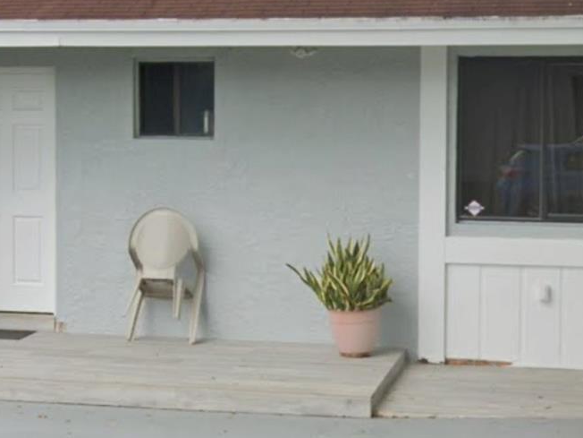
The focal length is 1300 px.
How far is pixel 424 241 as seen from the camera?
9630 millimetres

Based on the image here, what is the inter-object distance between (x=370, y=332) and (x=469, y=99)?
187 centimetres

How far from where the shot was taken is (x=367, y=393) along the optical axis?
8.34 metres

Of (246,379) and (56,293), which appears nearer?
(246,379)

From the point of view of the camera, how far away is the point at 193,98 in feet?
33.3

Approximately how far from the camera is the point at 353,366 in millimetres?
9118

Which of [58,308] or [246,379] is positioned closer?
[246,379]

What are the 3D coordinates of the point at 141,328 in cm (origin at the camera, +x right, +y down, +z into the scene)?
(-119, 87, 1030)

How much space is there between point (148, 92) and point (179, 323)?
1834 mm

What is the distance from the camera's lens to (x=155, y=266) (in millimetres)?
9880

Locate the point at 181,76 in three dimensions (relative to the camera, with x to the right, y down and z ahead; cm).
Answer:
(-86, -111, 1014)

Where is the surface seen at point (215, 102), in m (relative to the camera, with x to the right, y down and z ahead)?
(-0.58, -0.90, 9.99)

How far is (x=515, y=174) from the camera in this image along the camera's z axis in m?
9.54

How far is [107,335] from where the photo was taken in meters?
10.3

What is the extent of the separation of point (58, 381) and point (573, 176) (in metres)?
3.96

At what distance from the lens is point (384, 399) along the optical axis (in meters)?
8.65

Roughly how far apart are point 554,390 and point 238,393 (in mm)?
2136

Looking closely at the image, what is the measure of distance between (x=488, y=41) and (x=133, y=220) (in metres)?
3.14

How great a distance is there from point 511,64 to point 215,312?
2.95m

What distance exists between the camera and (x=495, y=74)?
9563 millimetres
